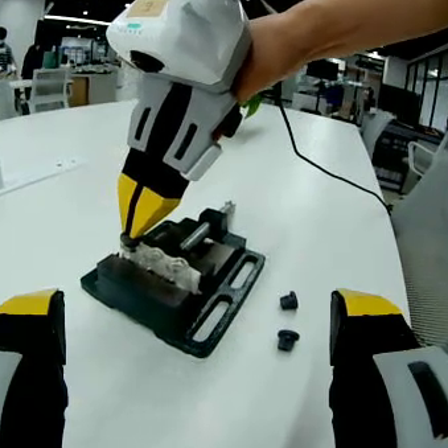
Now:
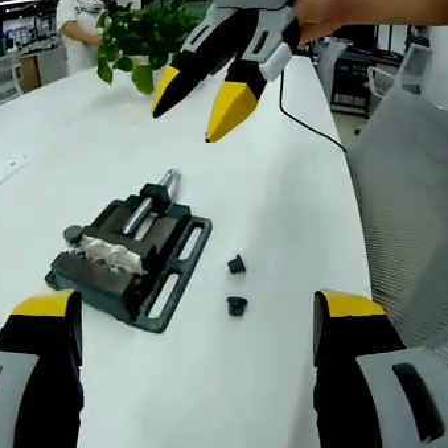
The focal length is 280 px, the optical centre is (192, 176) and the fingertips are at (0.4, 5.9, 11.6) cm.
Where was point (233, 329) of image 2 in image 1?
[282, 364]
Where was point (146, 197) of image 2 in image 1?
[204, 221]
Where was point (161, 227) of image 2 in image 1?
[219, 252]
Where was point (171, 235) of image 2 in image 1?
[226, 262]
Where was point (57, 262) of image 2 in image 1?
[105, 263]
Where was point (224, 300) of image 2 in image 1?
[274, 333]
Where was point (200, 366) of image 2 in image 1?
[244, 397]
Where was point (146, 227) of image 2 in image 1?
[201, 250]
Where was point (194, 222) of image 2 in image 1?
[248, 255]
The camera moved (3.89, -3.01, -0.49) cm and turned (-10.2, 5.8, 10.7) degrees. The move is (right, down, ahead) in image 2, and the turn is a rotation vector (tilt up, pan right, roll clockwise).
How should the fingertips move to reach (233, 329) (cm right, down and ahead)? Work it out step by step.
Same point in image 1: (282, 364)
Lens distortion: too large to triangulate
Estimated depth ≈ 20.8 cm
Right of the camera ≈ 3.4 cm
Down from the camera ≈ 12.9 cm
From the fingertips = (right, down, depth) − fingertips = (3.4, 12.9, 20.8) − (0.4, 5.9, 11.6) = (3.0, 7.0, 9.2) cm
Between the fingers? no
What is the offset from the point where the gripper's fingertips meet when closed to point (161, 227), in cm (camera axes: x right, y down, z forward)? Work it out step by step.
Same point in image 1: (219, 252)
Lens distortion: small
Corrected for the turn = (219, 252) rotated by (10.2, -5.8, -10.7) degrees = (199, 197)
Disparity in x = 199 − 161 = 38 px
Pixels from centre = 199 − 192 = 7 px
Depth = (focal length × move right − pixels from centre × move ahead) / disparity = (280 × 3.89 − 7 × (-0.49)) / 38 = (1089.2 − (-3.43)) / 38 = 1092.63 / 38 = 28.8 cm
Right of the camera ≈ -3.2 cm
Down from the camera ≈ 5.4 cm
From the fingertips = (right, down, depth) − fingertips = (-3.2, 5.4, 28.8) − (0.4, 5.9, 11.6) = (-3.6, -0.5, 17.2) cm
Between the fingers? no
